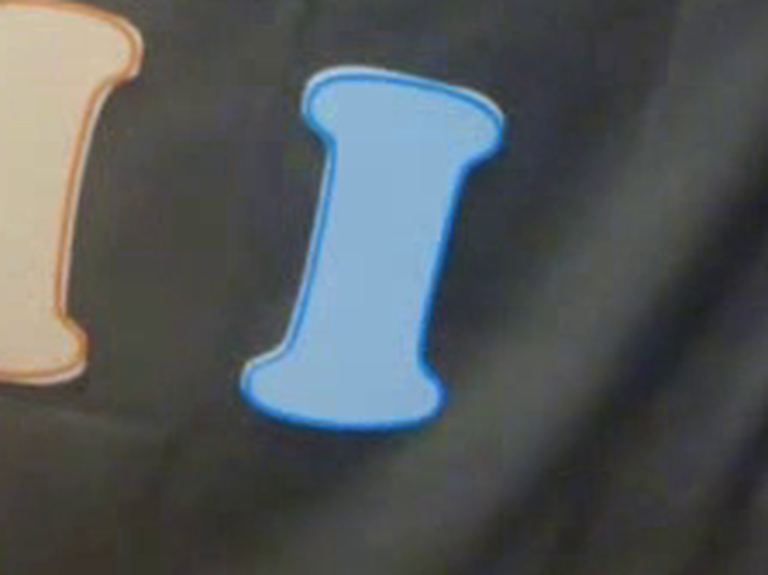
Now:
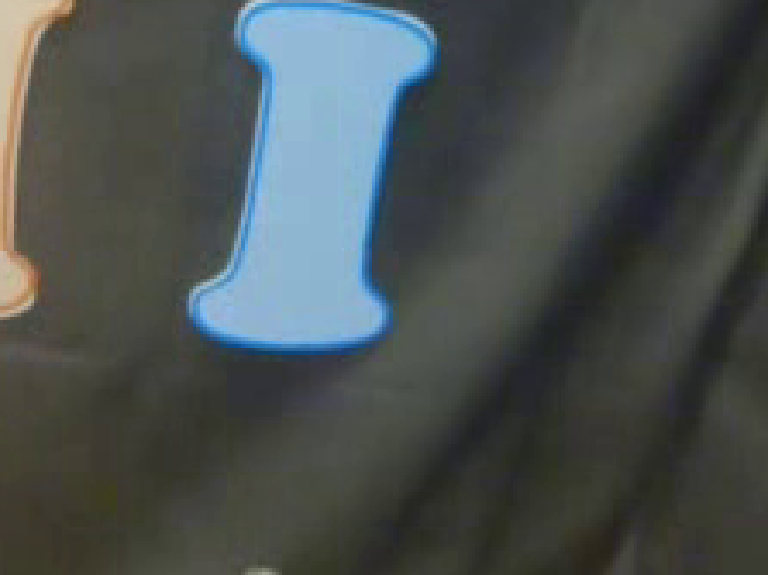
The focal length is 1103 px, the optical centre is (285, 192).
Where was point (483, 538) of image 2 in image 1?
out of view
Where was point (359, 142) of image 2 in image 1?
[422, 220]
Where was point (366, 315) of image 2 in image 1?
[421, 394]
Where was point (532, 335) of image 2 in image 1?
[586, 418]
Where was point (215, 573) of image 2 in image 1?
out of view
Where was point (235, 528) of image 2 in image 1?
out of view
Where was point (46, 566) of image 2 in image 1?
out of view
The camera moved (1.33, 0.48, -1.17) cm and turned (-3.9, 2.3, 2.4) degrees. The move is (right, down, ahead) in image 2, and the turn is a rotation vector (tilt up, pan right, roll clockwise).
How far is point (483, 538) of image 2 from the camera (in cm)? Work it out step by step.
Same point in image 1: out of view, so can't triangulate
Depth by eye ≈ 94.1 cm
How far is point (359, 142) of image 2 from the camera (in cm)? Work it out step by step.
Same point in image 1: (422, 220)
Lens distortion: small
Corrected for the turn = (422, 220) rotated by (3.9, -2.3, -2.4) degrees = (377, 140)
Parallax in x = 377 - 359 = 18 px
Pixels from centre = 377 - 285 = 92 px
Depth = (focal length · move right - pixels from centre · move ahead) / parallax = (1103 · 1.33 - 92 · (-1.17)) / 18 = (1466.99 - (-107.64)) / 18 = 1574.63 / 18 = 87.5 cm
